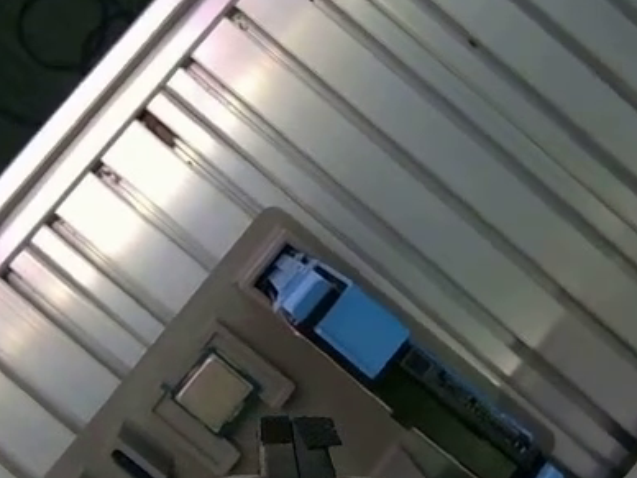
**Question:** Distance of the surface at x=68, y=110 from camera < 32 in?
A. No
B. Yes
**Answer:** B

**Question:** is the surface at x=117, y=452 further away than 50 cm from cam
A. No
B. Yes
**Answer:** A

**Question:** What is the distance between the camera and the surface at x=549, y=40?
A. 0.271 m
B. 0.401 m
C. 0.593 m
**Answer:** B

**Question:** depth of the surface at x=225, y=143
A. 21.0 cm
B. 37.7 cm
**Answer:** B

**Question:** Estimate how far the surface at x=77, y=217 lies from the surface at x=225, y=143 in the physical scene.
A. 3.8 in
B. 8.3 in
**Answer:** A

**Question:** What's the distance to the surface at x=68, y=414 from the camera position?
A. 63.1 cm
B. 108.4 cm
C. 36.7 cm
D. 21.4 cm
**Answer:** C

